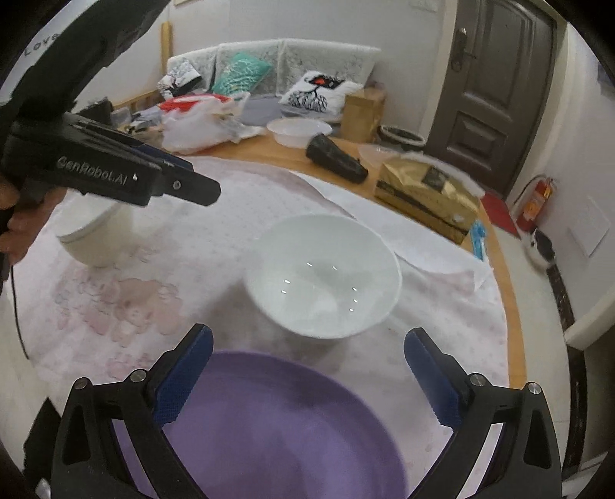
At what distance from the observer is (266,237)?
19.3cm

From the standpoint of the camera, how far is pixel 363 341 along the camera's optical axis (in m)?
0.196

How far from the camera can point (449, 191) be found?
26.9cm

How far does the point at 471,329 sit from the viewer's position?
0.666 ft

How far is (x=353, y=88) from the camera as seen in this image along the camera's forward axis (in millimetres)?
1102

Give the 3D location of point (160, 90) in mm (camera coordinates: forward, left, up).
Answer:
(1346, 1274, 1490)

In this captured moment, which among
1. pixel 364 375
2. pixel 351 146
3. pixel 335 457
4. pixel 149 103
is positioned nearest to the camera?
pixel 335 457

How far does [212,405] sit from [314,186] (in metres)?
0.298

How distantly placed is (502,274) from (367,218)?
231 mm

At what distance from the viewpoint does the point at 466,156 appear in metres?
1.454

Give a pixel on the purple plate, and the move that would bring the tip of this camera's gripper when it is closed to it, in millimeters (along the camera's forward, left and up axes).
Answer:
(269, 425), offset (11, 28, -83)

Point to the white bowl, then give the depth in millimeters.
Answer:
(322, 276), 235 millimeters

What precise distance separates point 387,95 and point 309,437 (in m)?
1.740

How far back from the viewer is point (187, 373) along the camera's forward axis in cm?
7.9

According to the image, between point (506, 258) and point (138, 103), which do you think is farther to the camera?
point (138, 103)

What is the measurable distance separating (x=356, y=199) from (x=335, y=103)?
1110 millimetres

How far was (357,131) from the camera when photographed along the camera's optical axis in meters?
0.866

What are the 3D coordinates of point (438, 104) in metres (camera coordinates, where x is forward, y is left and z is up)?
(1.263, -0.981, 1.163)

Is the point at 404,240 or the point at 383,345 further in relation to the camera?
the point at 404,240
